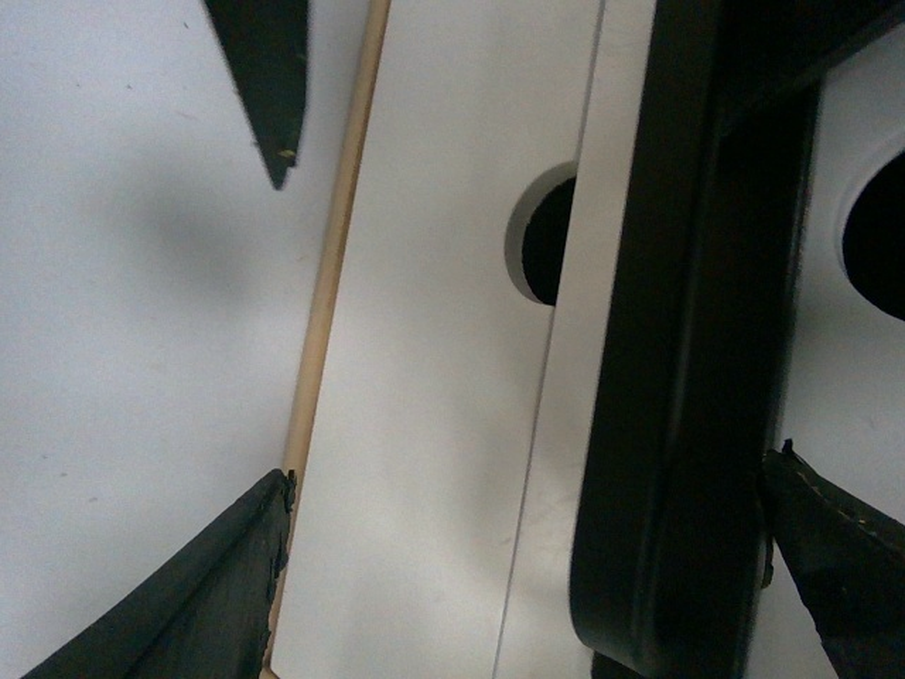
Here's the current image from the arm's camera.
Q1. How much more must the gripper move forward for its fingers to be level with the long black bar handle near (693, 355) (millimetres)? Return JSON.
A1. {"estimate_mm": 7}

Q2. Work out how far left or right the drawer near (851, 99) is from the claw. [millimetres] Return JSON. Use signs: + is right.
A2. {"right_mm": 69}

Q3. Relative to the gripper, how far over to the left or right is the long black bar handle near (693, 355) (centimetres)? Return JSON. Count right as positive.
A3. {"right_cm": 3.3}

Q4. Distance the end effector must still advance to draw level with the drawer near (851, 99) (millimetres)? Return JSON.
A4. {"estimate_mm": 42}

